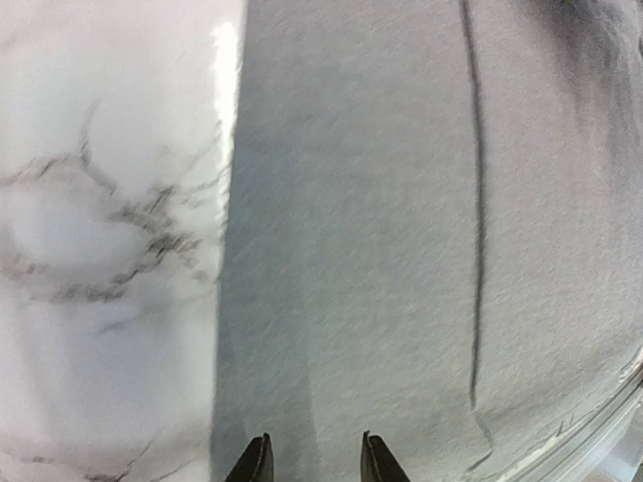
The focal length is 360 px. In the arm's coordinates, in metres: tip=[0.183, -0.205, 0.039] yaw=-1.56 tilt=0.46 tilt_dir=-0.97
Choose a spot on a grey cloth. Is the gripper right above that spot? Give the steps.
Grey cloth: pixel (355, 262)
Where the gripper would land: (283, 402)
Error right in the image ≈ 0.027 m
Error up in the image ≈ 0.048 m
Image right, in the arm's axes = (cos(yaw), sin(yaw)) = (cos(-1.56), sin(-1.56)) = (0.011, -1.000)
Image up, in the arm's axes = (-sin(yaw), cos(yaw)) = (1.000, 0.011)
Move = error right × image right + error up × image up = 0.027 × (0.011, -1.000) + 0.048 × (1.000, 0.011) = (0.048, -0.026) m
New position = tip + move = (0.183, -0.205) + (0.048, -0.026) = (0.231, -0.231) m
Length of the move = √(0.048² + (-0.026)²) = 0.055 m
Lined up (within 0.02 m)? 0.055 ≥ 0.02, so no
